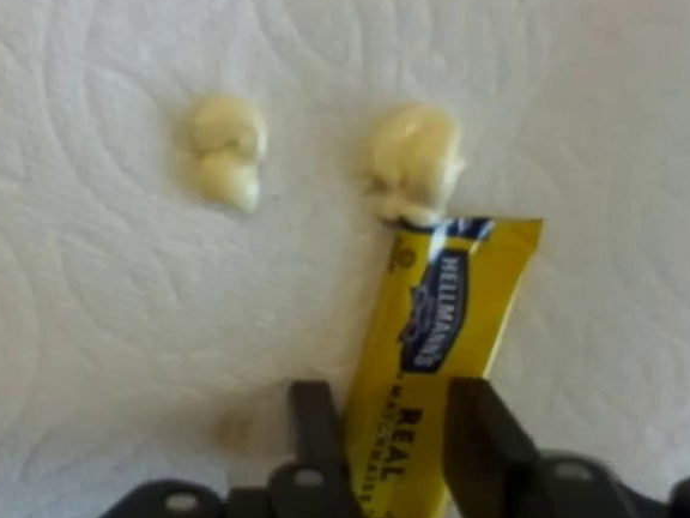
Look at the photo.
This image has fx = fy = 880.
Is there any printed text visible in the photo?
Yes, there is printed text visible.
Let me know the depth of the smaller blob at (225, 144). Roughly is fine. Answer in a sentence.
By my estimate, the smaller blob at (225, 144) is 13 cm from the camera.
How far away does the spot at (7, 246) sit from the point where this was shot? Roughly is fine. Answer in a sentence.
The distance from the camera to the spot at (7, 246) is 13 cm.
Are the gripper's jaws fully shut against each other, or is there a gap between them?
There is a gap between the jaws, with a packet in it.
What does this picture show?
A black gripper is around a yellow Hellmann's mayonnaise packet, with two pale creamy dollops on a white, embossed, paper-like surface.
